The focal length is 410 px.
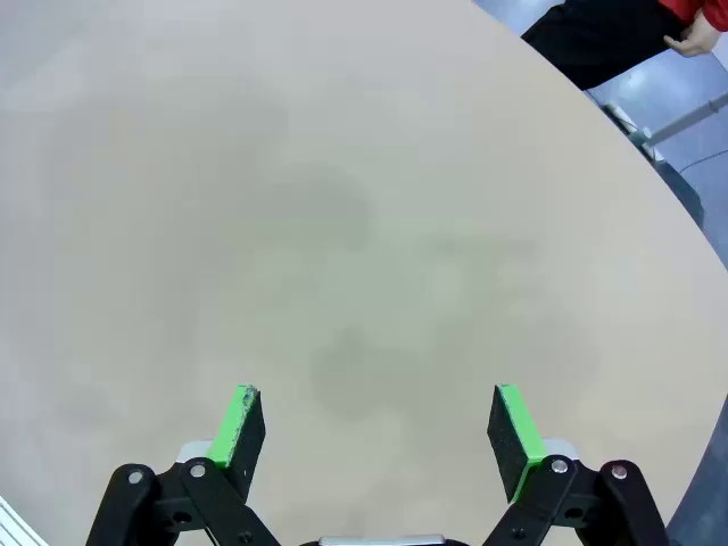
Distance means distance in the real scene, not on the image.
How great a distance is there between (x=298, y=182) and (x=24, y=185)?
21.9cm

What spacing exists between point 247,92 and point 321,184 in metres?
0.090

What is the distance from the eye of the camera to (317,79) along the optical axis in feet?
0.911

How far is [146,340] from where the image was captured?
0.780 feet

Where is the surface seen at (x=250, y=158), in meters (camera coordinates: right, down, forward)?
(-0.077, -0.082, 0.263)

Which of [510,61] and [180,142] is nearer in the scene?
[180,142]

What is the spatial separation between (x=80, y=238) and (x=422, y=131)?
0.257m

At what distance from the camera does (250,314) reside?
252 millimetres

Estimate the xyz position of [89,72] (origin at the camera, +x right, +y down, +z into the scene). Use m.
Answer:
(-0.222, -0.167, 0.248)

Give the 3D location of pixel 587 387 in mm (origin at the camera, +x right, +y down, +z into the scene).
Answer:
(176, 86, 287)

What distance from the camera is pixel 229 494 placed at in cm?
9.6

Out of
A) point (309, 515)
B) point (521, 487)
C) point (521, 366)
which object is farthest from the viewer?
point (521, 366)

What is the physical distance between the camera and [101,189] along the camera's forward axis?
243 millimetres

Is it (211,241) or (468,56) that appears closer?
(211,241)

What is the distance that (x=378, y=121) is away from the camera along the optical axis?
281 mm

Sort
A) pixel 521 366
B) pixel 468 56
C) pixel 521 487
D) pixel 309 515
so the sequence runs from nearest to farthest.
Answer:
pixel 521 487
pixel 309 515
pixel 521 366
pixel 468 56

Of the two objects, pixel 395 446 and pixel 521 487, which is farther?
pixel 395 446

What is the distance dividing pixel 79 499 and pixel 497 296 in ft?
1.114

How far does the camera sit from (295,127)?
0.888 ft

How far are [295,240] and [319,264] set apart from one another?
2.2 centimetres

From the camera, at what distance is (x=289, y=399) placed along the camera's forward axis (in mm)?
250

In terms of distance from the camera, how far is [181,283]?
24.6cm

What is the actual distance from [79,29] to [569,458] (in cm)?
44.2
